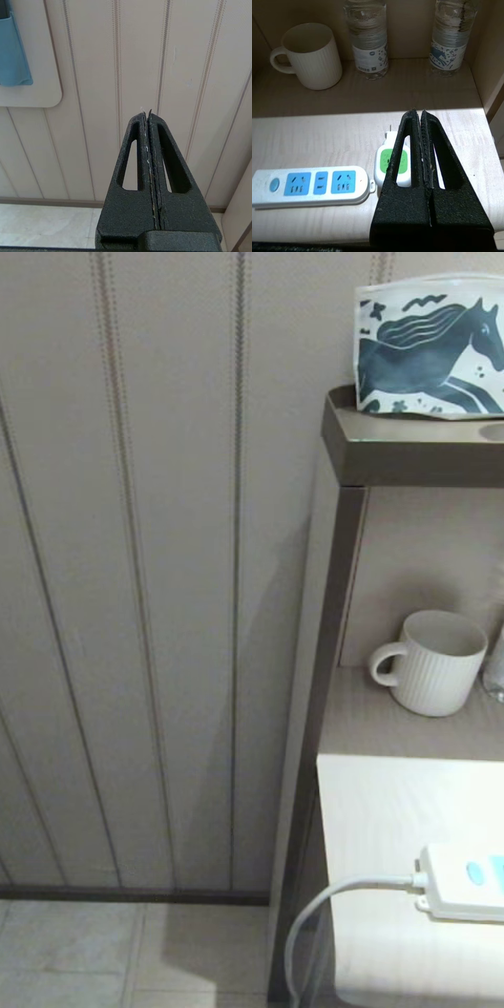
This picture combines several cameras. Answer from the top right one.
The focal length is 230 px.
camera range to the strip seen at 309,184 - 347 millimeters.
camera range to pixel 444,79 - 473 millimeters.
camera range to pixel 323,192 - 336 millimeters.
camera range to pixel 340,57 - 518 millimeters.
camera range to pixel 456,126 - 410 millimeters.
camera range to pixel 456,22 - 370 millimeters.
